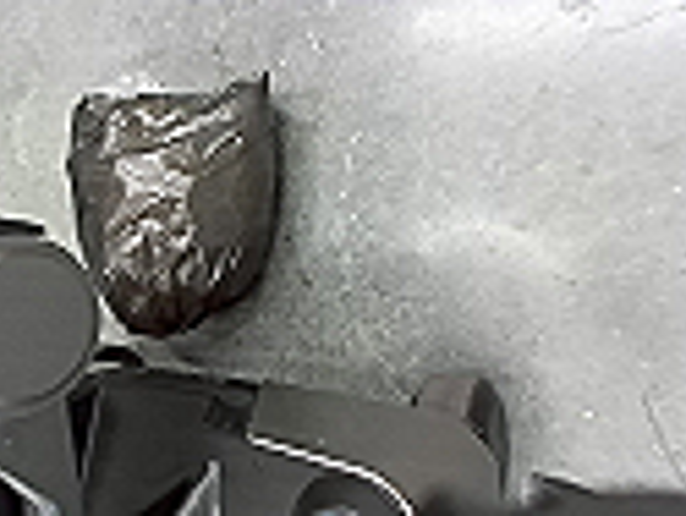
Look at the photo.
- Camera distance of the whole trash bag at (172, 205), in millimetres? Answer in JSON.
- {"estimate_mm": 563}
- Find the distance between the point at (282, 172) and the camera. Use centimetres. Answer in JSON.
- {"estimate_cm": 70.4}
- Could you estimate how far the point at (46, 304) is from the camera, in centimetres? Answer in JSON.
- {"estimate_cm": 30.6}
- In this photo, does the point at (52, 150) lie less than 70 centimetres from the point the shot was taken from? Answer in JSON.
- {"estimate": false}
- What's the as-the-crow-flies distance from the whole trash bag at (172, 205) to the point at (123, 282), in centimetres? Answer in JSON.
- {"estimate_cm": 12.5}
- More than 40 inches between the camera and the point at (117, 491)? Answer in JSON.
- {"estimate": false}
